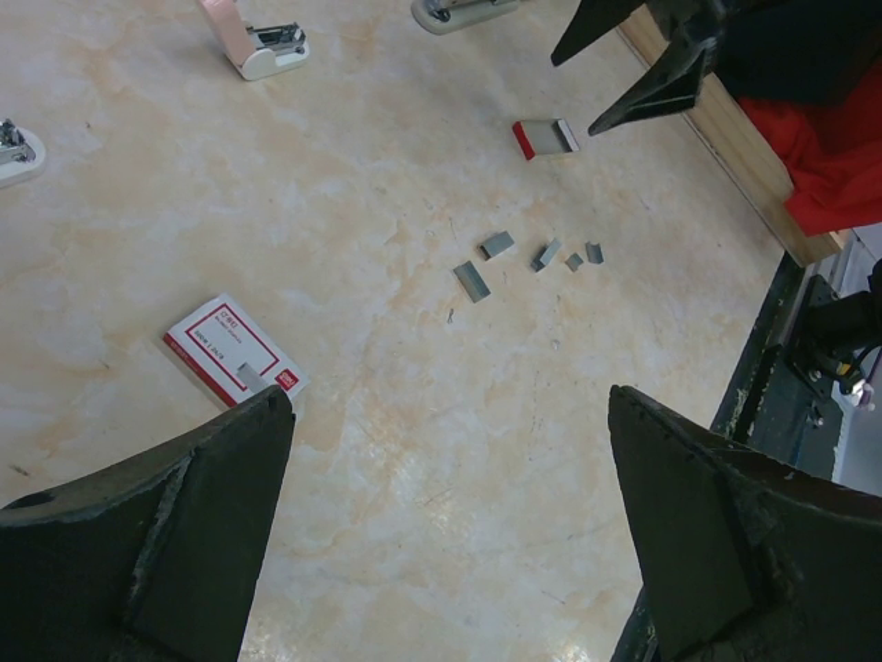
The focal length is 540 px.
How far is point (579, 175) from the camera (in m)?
0.520
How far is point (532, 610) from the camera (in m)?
0.333
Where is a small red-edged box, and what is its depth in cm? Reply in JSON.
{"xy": [218, 341], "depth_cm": 28.0}
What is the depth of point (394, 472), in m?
0.319
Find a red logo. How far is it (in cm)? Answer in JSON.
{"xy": [292, 379], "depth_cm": 29.4}
